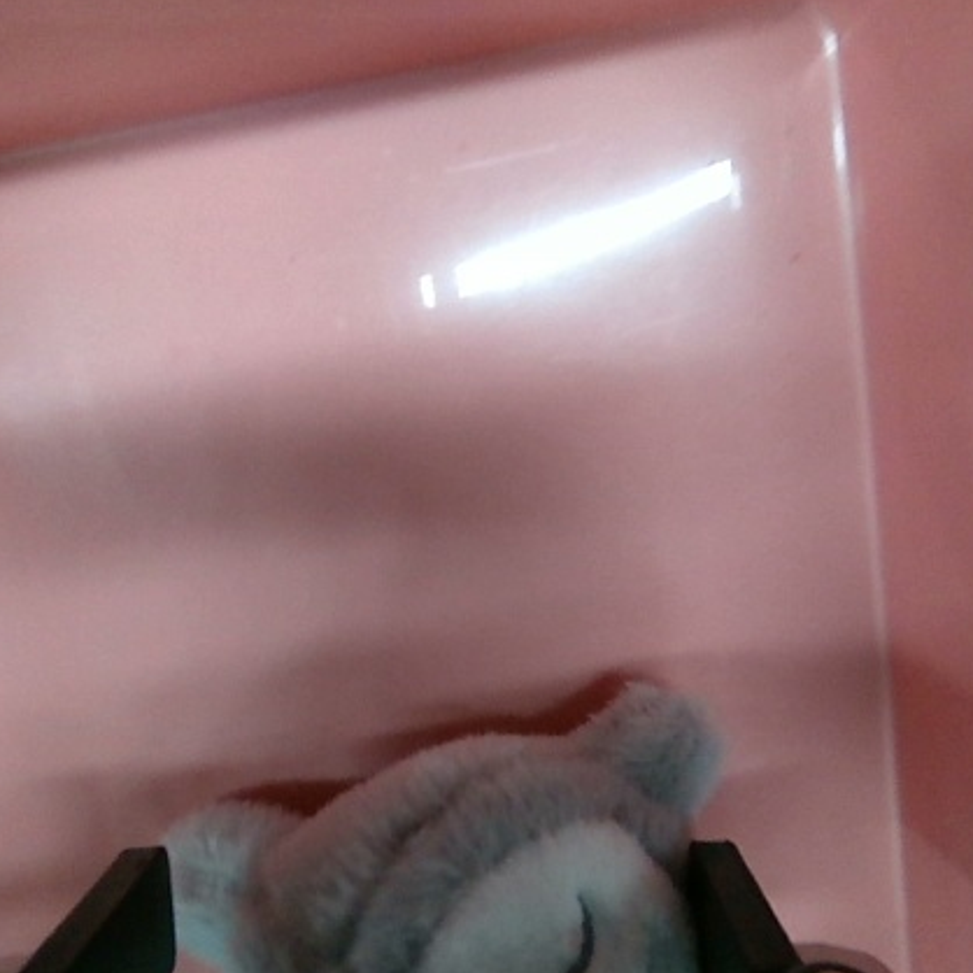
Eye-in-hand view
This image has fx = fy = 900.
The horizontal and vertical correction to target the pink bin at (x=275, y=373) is 3 centimeters to the left and 9 centimeters up.
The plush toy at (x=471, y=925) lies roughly 3 centimeters from the fingertips.
